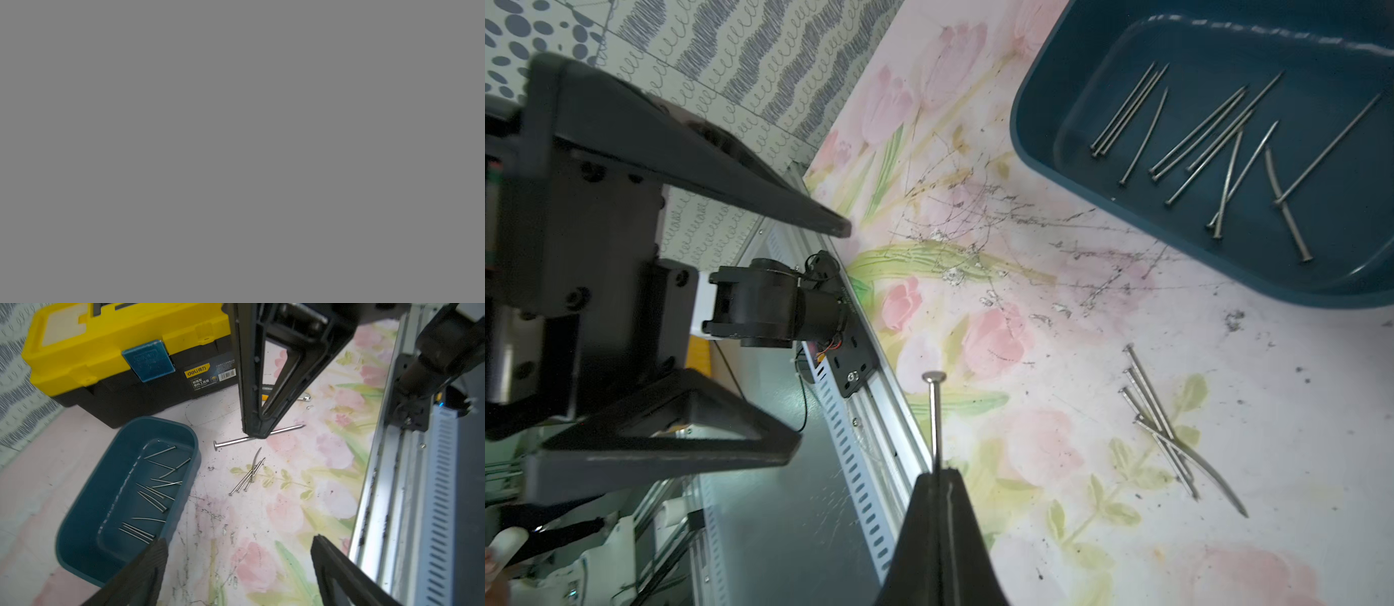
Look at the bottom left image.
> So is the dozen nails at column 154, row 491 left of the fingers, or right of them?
left
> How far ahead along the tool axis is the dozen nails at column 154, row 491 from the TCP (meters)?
0.201 meters
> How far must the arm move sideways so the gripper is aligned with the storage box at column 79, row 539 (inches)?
left by 10.1 inches
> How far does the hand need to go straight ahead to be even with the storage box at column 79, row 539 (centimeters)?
12.1 centimeters
